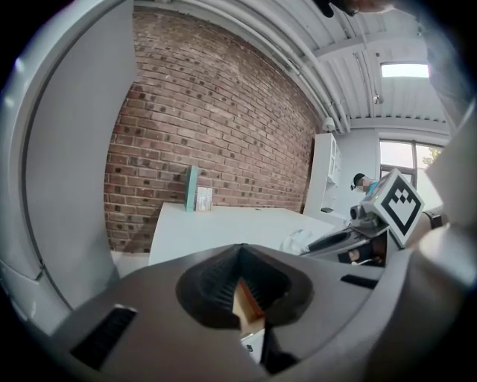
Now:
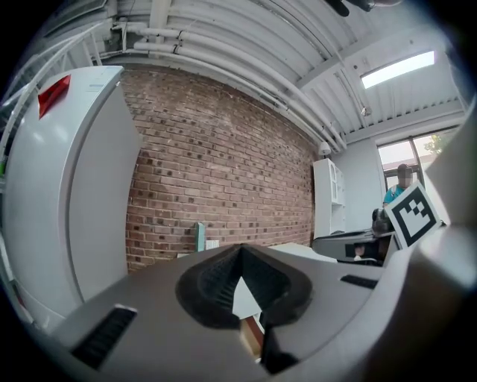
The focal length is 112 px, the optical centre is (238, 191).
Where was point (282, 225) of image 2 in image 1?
[277, 189]
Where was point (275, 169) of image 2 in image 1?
[278, 129]
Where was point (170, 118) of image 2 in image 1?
[172, 55]
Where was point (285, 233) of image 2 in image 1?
[279, 197]
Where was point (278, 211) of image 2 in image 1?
[275, 173]
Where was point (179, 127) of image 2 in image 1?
[181, 64]
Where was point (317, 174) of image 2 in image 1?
[318, 147]
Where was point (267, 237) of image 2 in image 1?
[262, 198]
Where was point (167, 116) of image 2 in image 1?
[168, 54]
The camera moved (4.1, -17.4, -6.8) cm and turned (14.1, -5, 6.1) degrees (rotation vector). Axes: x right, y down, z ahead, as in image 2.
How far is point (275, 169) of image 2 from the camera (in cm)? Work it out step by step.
In image 1: (278, 129)
Lens distortion: too large to triangulate
Depth ≈ 120.8 cm
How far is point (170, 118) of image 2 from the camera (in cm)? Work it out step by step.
In image 1: (172, 55)
Lens distortion: too large to triangulate
Depth ≈ 72.6 cm
